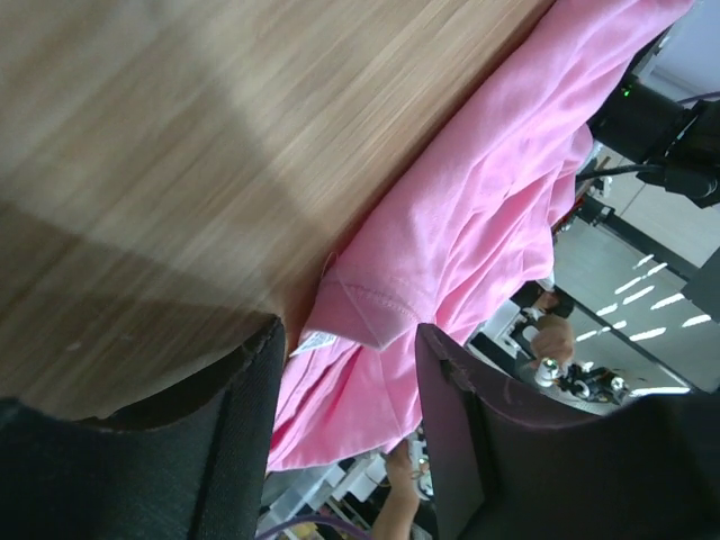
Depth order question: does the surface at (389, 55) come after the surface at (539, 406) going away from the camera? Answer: yes
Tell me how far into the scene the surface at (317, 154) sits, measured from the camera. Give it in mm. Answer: 102
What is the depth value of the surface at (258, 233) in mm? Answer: 104
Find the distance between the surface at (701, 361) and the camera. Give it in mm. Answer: 3698
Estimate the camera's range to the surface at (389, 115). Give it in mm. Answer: 118
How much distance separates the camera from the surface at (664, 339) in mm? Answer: 3779
